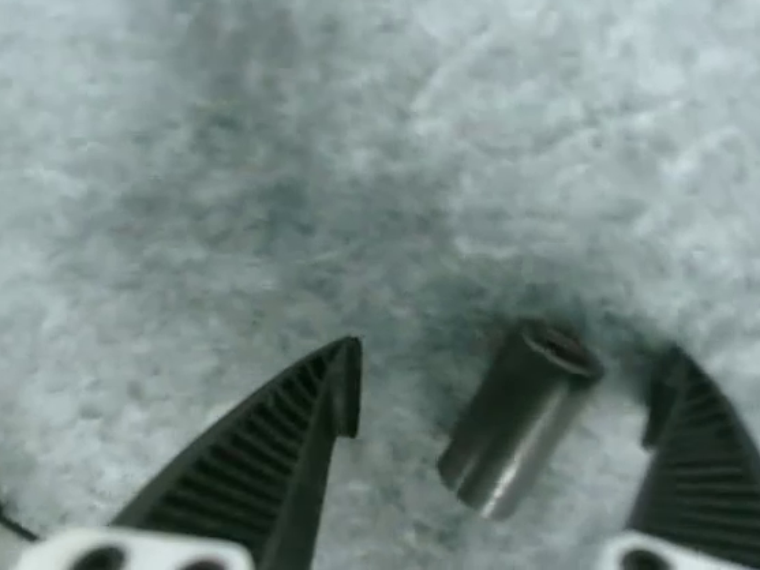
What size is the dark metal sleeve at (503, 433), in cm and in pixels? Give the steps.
Actual size ≈ 3.8 cm
Endpoints: (461, 500), (569, 331)
Apparent size = √((569 − 461)² + (500 − 331)²) = 201 px
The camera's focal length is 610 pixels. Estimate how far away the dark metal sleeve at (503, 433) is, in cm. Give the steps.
Depth = focal length × actual size / apparent size = 610 × 3.8 / 201 = 11.5 cm
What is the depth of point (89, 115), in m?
0.144
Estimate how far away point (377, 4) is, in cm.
12.2
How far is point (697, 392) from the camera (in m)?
0.106
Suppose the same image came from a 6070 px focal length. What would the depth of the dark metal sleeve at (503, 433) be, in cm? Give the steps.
Depth = focal length × actual size / apparent size = 6070 × 3.8 / 201 = 114.8 cm
